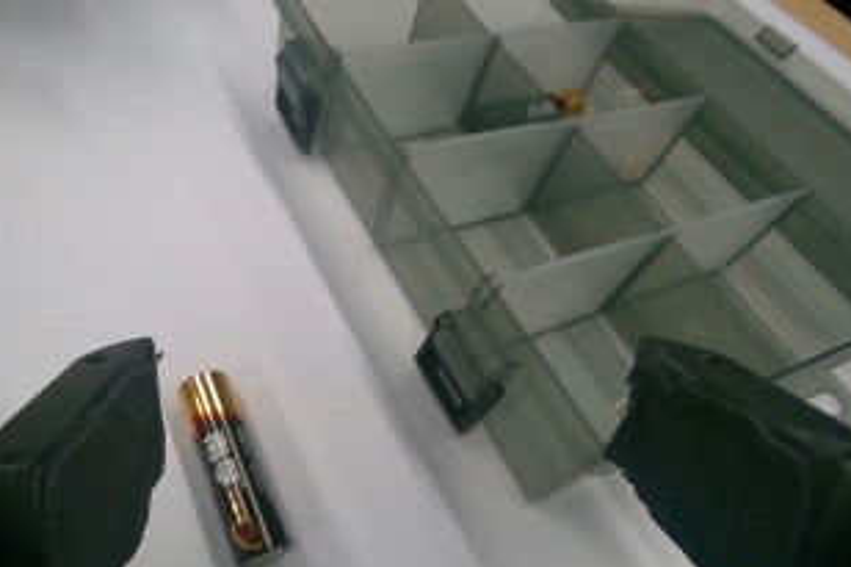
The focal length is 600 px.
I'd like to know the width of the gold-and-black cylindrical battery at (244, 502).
Approximately 1.2 cm.
